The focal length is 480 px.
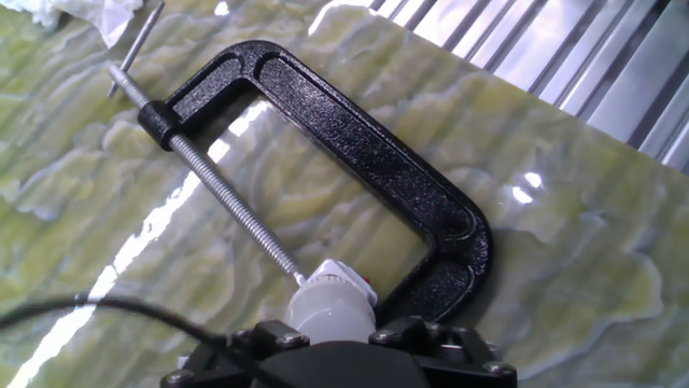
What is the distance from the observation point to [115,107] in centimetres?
45.6

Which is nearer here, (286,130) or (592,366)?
(592,366)

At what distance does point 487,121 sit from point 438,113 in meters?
0.038

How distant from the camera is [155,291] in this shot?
0.388m

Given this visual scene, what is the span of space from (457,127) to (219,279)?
221mm

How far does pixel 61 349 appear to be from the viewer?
38.8 cm

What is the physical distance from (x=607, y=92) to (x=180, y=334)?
37.4 centimetres

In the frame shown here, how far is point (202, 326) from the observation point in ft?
1.220

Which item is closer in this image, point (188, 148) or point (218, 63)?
point (188, 148)

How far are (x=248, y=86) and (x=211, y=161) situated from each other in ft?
0.241

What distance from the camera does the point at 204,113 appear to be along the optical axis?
41.5 cm

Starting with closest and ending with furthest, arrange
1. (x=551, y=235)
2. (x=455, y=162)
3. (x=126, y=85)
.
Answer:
(x=551, y=235)
(x=455, y=162)
(x=126, y=85)

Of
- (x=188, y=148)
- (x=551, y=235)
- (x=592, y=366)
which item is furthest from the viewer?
(x=188, y=148)

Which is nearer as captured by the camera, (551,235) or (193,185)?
(551,235)

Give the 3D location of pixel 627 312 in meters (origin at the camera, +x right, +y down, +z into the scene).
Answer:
(0.182, 0.080, 0.318)

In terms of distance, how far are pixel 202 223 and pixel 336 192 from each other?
11.4 centimetres

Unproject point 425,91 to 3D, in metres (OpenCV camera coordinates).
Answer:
(0.064, -0.081, 0.399)

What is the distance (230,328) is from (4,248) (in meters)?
0.229

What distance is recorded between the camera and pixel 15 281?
416 millimetres

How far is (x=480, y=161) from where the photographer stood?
370 mm

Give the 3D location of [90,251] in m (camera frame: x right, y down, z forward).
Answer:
(-0.216, 0.052, 0.411)

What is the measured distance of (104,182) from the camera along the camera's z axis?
0.431 meters

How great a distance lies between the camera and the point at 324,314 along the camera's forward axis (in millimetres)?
215
